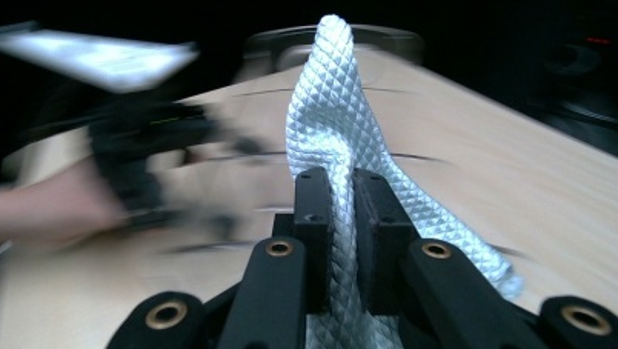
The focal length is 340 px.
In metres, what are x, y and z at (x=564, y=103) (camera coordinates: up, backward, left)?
(0.356, -1.679, -1.284)

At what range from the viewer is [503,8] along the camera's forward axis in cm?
124.5

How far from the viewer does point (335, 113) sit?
99 mm

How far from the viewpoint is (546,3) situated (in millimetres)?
1237

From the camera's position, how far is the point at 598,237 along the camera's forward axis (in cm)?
29.9

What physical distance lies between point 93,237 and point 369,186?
0.322 meters

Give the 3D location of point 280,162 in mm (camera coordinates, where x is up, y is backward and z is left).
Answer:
(15, -394, 33)

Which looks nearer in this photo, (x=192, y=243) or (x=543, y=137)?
(x=192, y=243)

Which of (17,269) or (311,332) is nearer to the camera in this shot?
(311,332)

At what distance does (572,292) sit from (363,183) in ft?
0.884

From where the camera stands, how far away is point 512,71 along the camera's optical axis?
139.6 centimetres

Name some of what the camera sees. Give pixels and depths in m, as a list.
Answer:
- quilted cloth (332, 102): 0.097 m

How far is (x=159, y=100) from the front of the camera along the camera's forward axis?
0.243m

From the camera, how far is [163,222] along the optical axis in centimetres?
21.5

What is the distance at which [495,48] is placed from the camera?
1345mm

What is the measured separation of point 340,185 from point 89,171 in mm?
202

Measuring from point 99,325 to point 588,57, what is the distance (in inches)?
80.27

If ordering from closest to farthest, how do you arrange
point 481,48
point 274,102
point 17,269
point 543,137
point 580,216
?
point 17,269 → point 580,216 → point 543,137 → point 274,102 → point 481,48
